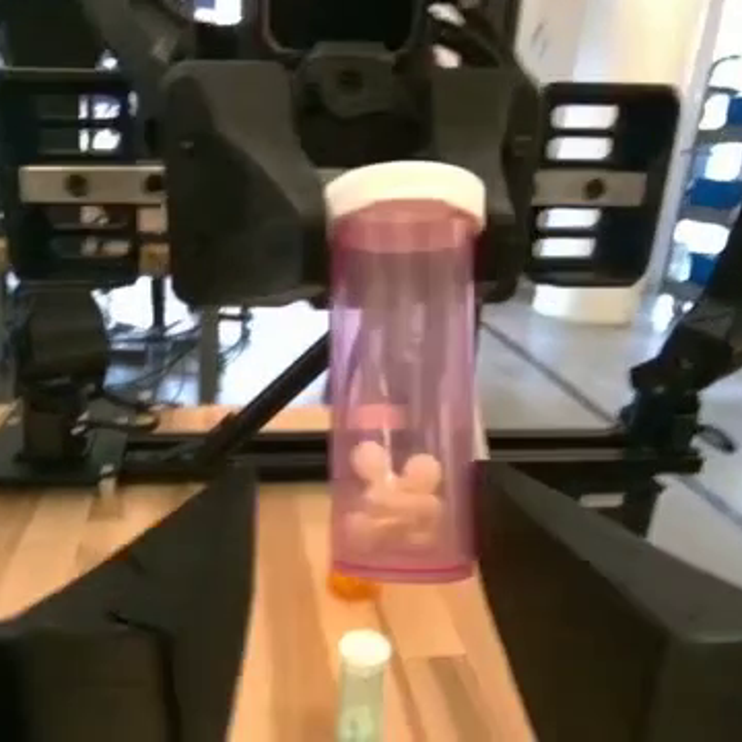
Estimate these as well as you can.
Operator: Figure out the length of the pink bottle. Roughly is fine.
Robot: approximately 6 centimetres
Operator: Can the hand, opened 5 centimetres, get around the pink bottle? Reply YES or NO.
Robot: YES
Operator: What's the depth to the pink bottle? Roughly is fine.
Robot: approximately 10 centimetres
